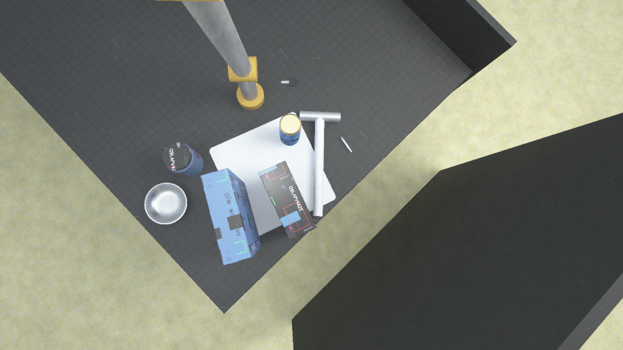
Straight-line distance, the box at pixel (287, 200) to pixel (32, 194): 58 inches.
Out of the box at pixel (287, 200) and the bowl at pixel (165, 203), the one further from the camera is the bowl.
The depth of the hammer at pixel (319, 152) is 39 inches.
